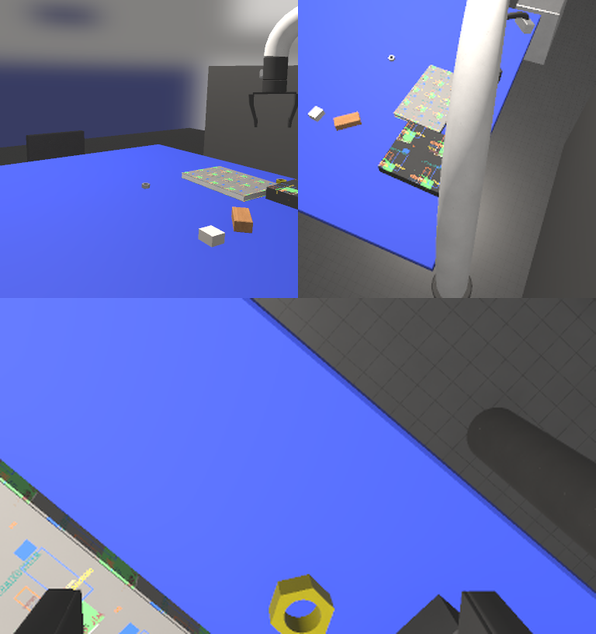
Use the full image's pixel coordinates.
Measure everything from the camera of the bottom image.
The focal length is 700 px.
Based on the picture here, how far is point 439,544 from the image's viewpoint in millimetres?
328

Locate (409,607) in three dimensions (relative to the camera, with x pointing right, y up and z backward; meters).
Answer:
(0.053, -0.067, -0.337)

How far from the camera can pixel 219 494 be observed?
308 mm

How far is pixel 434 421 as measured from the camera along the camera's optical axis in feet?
3.67

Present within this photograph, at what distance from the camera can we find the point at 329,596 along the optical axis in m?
0.33

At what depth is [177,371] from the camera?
288mm

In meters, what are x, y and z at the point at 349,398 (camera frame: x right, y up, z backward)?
(0.022, 0.029, -0.301)

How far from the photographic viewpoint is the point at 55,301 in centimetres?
27.4

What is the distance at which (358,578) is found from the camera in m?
0.33

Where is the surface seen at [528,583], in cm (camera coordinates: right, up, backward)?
(10.8, -5.5, -34.0)

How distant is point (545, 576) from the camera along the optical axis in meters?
0.34

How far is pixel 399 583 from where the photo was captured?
1.091ft
